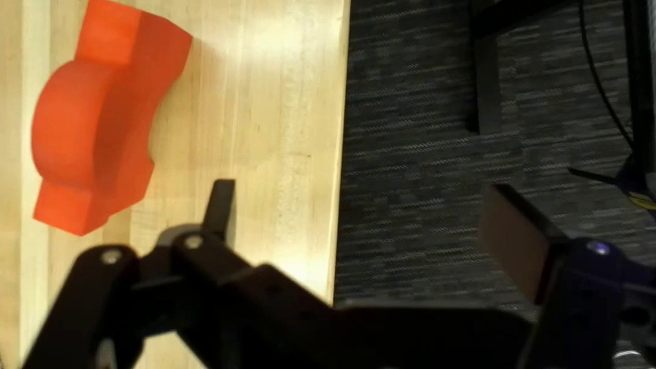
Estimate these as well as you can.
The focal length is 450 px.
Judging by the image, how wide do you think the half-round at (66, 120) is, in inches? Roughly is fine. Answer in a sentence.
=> The physical width of the half-round at (66, 120) comes out to 3 in.
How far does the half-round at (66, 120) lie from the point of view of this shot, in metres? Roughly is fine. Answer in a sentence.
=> The range from the camera to the half-round at (66, 120) is 0.28 m.
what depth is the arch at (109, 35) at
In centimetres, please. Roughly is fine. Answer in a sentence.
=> In this image, the depth of the arch at (109, 35) is roughly 28 cm.
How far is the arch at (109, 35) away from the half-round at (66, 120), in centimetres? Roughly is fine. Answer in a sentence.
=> Taking depth into account, the arch at (109, 35) and the half-round at (66, 120) are 6 cm apart.
